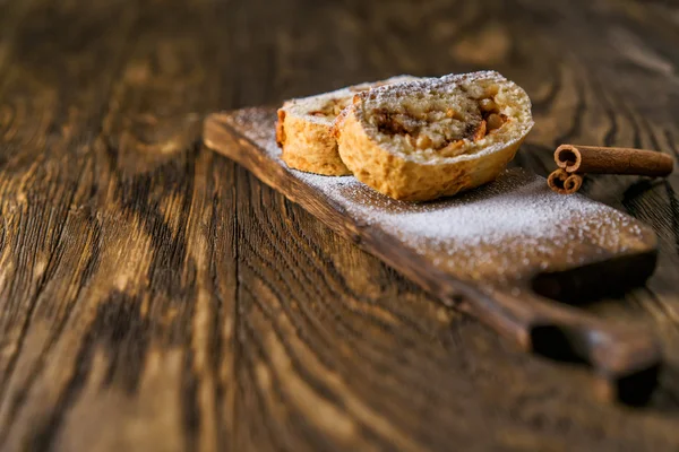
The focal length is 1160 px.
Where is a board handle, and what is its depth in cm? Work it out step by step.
Position in the image: (581, 341)
Edges: (488, 298), (655, 377)
Size in pixels = √((655 - 488)² + (377 - 298)²) = 185 px
Physical size ≈ 7.3 cm
Depth = focal length · physical size / size in pixels = 1160 · 7.3 / 185 = 45.8 cm
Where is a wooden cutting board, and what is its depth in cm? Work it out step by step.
Position in the image: (486, 251)
Edges: (207, 129), (659, 349)
Size in pixels = √((659 - 207)² + (349 - 129)²) = 503 px
Physical size ≈ 22.1 cm
Depth = focal length · physical size / size in pixels = 1160 · 22.1 / 503 = 51.0 cm
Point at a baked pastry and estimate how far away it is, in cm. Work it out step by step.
Position in the image: (433, 135)
Edges: (341, 153), (531, 114)
Size in pixels = √((531 - 341)² + (153 - 114)²) = 194 px
Physical size ≈ 9.4 cm
Depth = focal length · physical size / size in pixels = 1160 · 9.4 / 194 = 56.2 cm
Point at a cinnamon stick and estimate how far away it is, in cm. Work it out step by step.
Position in the image: (612, 161)
Edges: (555, 156), (673, 164)
Size in pixels = √((673 - 555)² + (164 - 156)²) = 118 px
Physical size ≈ 5.9 cm
Depth = focal length · physical size / size in pixels = 1160 · 5.9 / 118 = 58.0 cm
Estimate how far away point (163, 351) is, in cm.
47.9
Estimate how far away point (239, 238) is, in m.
0.571
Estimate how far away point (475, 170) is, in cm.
55.4
